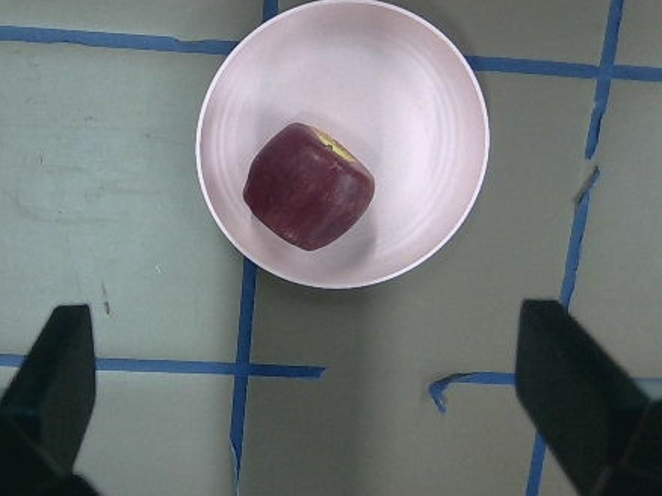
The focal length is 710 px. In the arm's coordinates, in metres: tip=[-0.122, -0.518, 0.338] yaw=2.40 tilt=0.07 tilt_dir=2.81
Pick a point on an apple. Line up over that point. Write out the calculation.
Apple: pixel (309, 189)
Going straight down, the gripper lands at: (247, 121)
Gap right in the image ~ 0.033 m
Gap up in the image ~ -0.032 m
Image right, in the arm's axes = (cos(yaw), sin(yaw)) = (cos(2.40), sin(2.40)) = (-0.737, 0.675)
Image up, in the arm's axes = (-sin(yaw), cos(yaw)) = (-0.675, -0.737)
Move = gap right * image right + gap up * image up = 0.033 * (-0.737, 0.675) + (-0.032) * (-0.675, -0.737) = (-0.003, 0.046) m
New position = tip + move = (-0.122, -0.518) + (-0.003, 0.046) = (-0.125, -0.472) m
Length of the move = sqrt((-0.003)**2 + 0.046**2) = 0.046 m
Lined up already (within 0.02 m)? 0.046 >= 0.02, so no
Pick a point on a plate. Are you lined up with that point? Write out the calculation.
Plate: pixel (363, 70)
Going straight down, the gripper lands at: (247, 121)
Gap right in the image ~ 0.080 m
Gap up in the image ~ 0.034 m
Image right, in the arm's axes = (cos(yaw), sin(yaw)) = (cos(2.40), sin(2.40)) = (-0.737, 0.675)
Image up, in the arm's axes = (-sin(yaw), cos(yaw)) = (-0.675, -0.737)
Move = gap right * image right + gap up * image up = 0.080 * (-0.737, 0.675) + 0.034 * (-0.675, -0.737) = (-0.082, 0.029) m
New position = tip + move = (-0.122, -0.518) + (-0.082, 0.029) = (-0.204, -0.489) m
Length of the move = sqrt((-0.082)**2 + 0.029**2) = 0.087 m
Lined up (within 0.02 m)? 0.087 >= 0.02, so no
